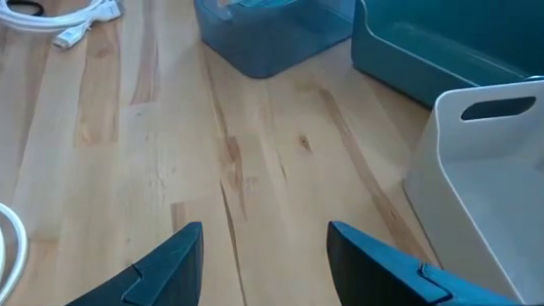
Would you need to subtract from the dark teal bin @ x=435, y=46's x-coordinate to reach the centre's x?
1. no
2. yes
2.
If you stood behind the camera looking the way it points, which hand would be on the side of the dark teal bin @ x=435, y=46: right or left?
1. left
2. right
2.
